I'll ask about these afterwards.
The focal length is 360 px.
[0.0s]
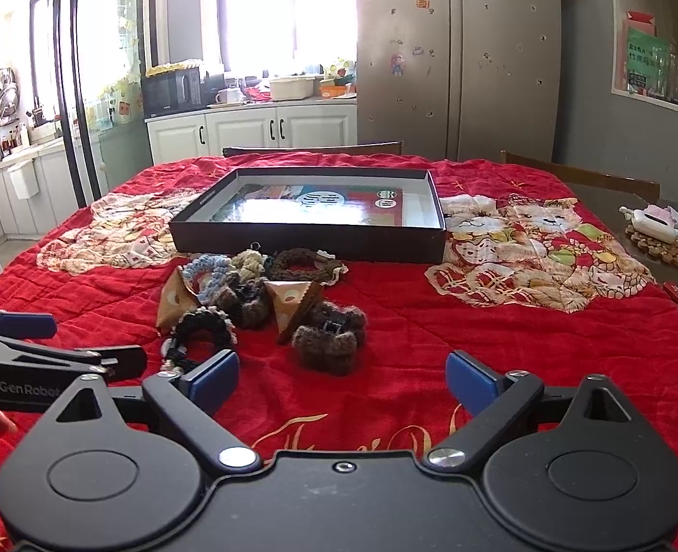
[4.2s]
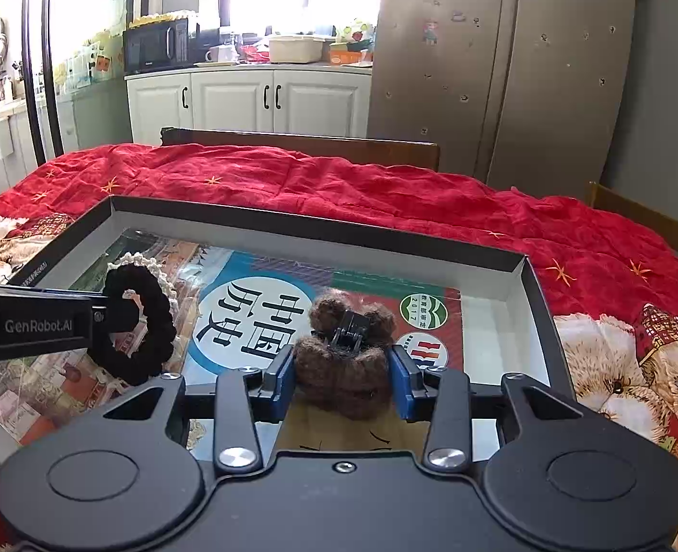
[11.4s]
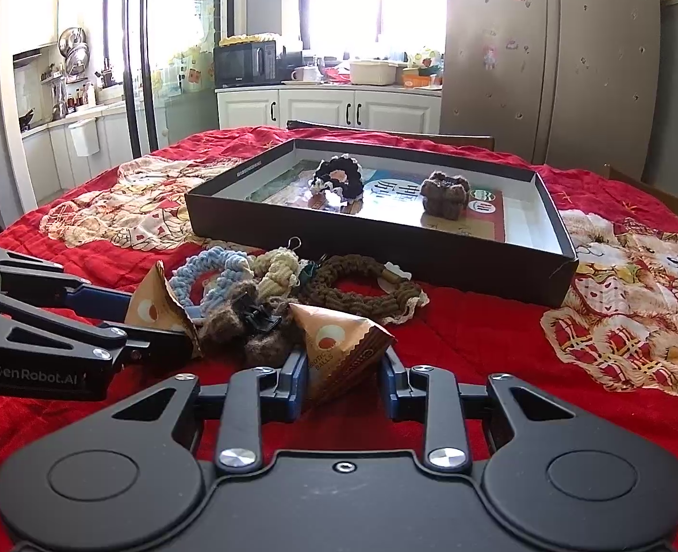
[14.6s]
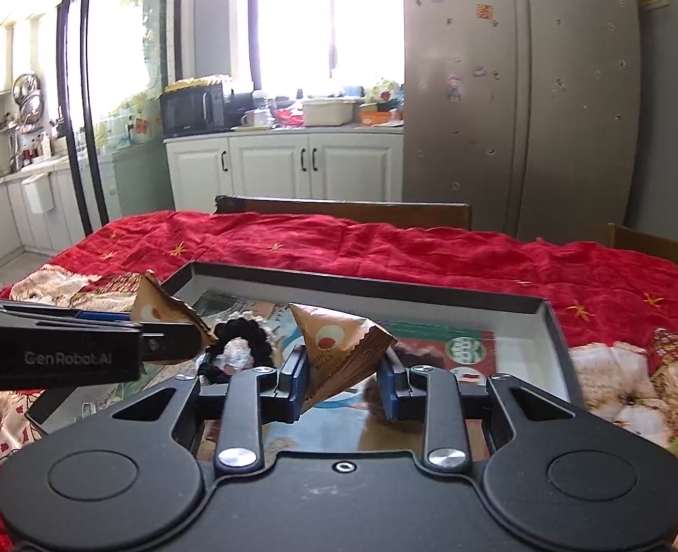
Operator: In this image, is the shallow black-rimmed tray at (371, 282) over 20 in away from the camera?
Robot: no
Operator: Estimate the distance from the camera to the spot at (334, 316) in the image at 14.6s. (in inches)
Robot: Roughly 5.6 in.
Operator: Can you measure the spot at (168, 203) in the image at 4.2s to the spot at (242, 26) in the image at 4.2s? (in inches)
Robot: Roughly 77.5 in.
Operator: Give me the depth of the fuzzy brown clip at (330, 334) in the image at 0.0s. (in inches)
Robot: Roughly 9.8 in from the viewpoint.
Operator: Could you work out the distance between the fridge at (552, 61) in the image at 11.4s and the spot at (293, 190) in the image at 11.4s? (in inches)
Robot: Around 49.3 in.
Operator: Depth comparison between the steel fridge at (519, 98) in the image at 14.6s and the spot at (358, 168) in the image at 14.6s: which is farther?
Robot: I'd go with the spot at (358, 168) in the image at 14.6s.
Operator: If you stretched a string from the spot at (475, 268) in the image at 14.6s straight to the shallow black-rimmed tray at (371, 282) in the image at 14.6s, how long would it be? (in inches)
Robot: That's roughly 6.1 in.
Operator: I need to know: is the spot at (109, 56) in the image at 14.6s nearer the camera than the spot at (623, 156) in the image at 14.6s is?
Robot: no
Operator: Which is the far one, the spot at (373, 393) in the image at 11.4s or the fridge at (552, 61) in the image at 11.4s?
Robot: Looks like the fridge at (552, 61) in the image at 11.4s.
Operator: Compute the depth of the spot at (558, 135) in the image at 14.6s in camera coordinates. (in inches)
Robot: Its depth is about 39.4 in.
